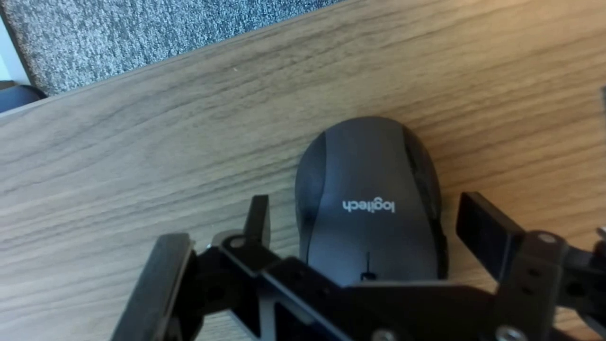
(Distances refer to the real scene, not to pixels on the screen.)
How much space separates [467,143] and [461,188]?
0.022m

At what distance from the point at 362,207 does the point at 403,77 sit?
66 millimetres

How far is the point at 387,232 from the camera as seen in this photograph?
0.420 feet

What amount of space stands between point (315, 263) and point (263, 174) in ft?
0.207

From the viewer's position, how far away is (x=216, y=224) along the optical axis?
19.1 cm

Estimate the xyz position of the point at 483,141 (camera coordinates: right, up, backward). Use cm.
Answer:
(8.4, 1.3, -16.1)

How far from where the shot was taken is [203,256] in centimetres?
11.6

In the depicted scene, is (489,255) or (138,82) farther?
(138,82)

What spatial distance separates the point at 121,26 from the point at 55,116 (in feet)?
2.804

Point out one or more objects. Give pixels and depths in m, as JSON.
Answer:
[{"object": "dark grey Logitech mouse", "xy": [369, 166], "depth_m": 0.135}]

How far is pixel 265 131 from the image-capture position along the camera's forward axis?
0.570 ft

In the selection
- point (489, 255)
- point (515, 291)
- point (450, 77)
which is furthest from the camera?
point (450, 77)

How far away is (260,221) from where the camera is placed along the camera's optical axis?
13.0cm

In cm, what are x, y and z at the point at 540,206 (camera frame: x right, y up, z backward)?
(11.2, -1.7, -16.4)

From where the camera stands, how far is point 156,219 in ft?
0.641

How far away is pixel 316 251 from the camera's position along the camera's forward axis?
13.3cm

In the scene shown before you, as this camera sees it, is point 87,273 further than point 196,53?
Yes

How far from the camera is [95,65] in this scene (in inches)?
36.76
